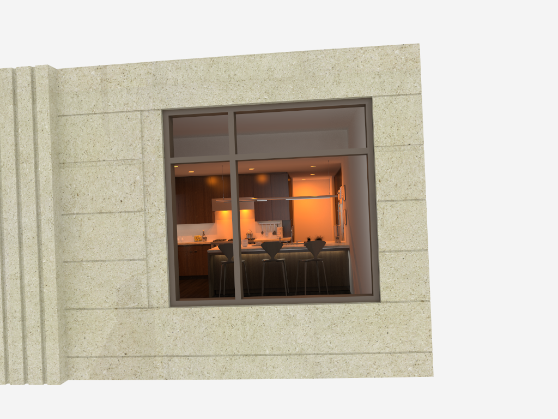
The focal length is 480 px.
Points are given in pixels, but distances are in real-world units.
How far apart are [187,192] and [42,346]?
726 centimetres

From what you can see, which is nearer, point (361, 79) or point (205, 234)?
point (361, 79)

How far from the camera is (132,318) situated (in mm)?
5373

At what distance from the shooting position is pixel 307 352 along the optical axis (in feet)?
17.0

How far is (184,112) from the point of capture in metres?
5.39

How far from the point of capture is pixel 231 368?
5.26 m

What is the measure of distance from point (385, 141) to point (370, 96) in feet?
1.66

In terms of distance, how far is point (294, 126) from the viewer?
8.00 metres

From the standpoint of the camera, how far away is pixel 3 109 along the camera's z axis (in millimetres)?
5384

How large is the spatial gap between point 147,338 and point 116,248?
1056mm

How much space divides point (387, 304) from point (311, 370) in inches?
42.7

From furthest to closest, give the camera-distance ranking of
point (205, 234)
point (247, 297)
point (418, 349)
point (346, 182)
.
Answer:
point (205, 234) > point (346, 182) > point (247, 297) > point (418, 349)

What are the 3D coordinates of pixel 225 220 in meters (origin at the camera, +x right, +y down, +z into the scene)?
(-1.40, 0.29, 12.58)

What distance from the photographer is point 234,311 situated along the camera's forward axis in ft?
17.3

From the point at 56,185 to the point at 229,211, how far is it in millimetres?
7290

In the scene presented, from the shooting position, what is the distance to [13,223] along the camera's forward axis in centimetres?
537

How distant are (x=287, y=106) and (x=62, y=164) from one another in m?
2.63

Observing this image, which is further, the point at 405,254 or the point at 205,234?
the point at 205,234

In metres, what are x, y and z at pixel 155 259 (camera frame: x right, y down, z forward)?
(-1.38, 0.56, 5.37)

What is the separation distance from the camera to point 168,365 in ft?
17.5

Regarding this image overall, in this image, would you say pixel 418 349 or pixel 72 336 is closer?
pixel 418 349

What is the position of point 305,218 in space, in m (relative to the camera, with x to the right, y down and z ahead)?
(0.89, 0.30, 15.97)

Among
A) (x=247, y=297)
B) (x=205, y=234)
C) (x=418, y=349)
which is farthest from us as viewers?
(x=205, y=234)
